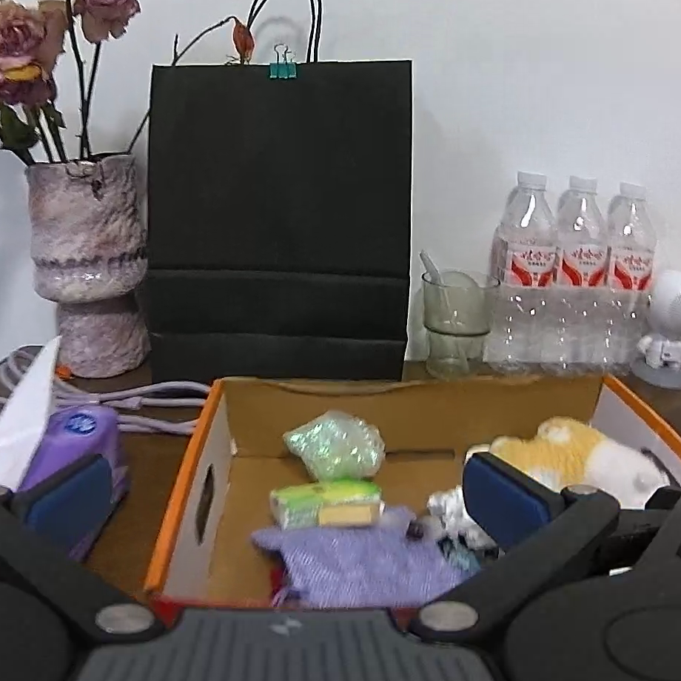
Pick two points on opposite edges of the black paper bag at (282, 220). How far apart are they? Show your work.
Physical size ≈ 25.1 cm
Opposite edges: (147, 219), (410, 221)
Apparent size = √((410 − 147)² + (221 − 219)²) = 263 px
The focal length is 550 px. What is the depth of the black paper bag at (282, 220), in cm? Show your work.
Distance from the camera = focal length × physical size ÷ apparent size = 550 × 25.1 ÷ 263 = 52.5 cm
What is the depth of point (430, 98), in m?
0.56
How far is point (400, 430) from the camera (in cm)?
42.9
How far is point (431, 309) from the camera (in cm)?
59.1
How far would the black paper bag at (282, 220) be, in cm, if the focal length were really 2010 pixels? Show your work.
Distance from the camera = focal length × physical size ÷ apparent size = 2010 × 25.1 ÷ 263 = 191.8 cm
